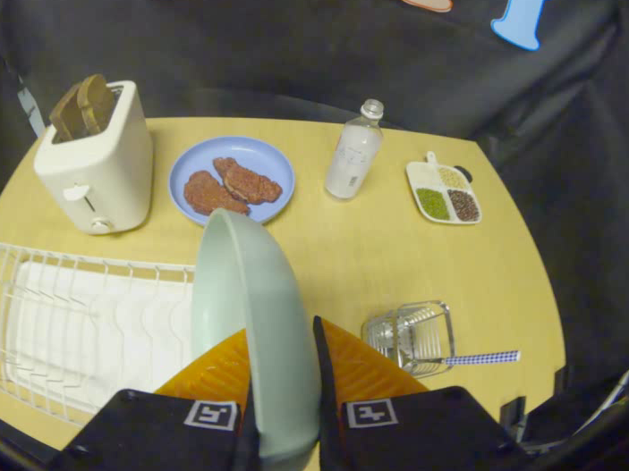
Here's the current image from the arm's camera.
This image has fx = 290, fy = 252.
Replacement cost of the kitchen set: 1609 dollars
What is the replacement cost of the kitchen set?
1609 dollars
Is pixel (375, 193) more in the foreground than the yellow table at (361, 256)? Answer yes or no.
No.
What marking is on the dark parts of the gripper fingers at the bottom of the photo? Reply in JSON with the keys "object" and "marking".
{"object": "gripper fingers", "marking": "black and white square tags"}
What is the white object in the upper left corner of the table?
It is a toaster with two slices of bread sticking out of the top.
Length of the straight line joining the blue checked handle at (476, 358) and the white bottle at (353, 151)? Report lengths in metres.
Around 0.335 m.
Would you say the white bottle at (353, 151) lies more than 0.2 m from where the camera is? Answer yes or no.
Yes.
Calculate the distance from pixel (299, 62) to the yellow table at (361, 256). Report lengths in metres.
Around 0.509 m.
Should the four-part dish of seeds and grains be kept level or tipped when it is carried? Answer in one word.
Level
